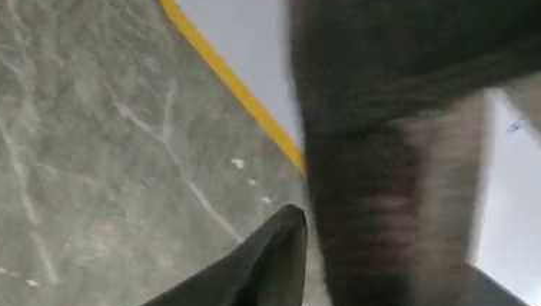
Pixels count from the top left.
How far from the camera would you say pixel (3, 17) is?
30.9 centimeters
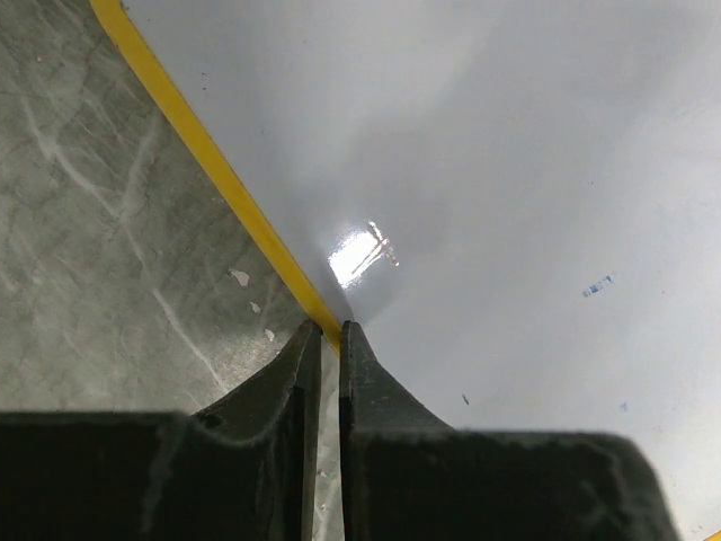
How far from the camera would you say pixel (205, 268) is?
13.8 centimeters
